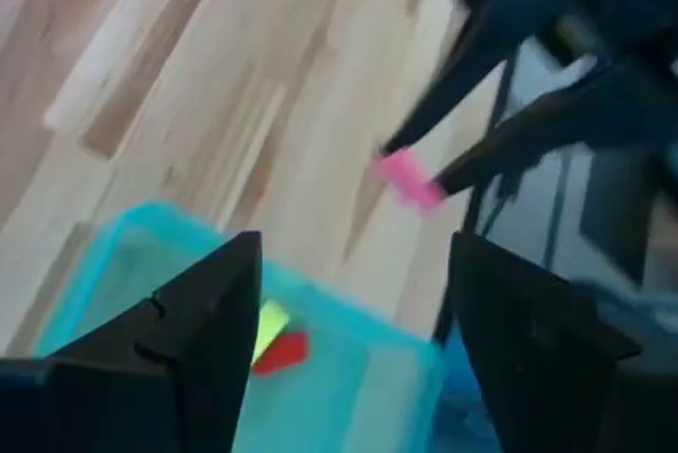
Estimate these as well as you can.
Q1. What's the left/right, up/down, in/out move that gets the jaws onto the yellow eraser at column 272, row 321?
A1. left 4.2 cm, down 16.7 cm and forward 20.5 cm

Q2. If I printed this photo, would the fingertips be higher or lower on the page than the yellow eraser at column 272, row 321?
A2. higher

